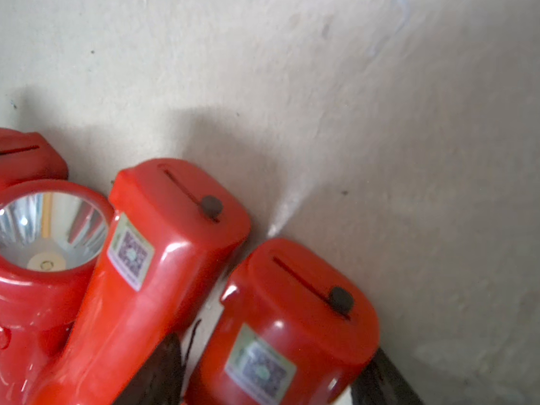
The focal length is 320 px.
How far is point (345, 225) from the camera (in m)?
0.091
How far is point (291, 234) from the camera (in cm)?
9.9
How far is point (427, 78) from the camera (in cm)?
7.3
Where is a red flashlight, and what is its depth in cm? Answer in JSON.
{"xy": [292, 344], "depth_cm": 7.2}
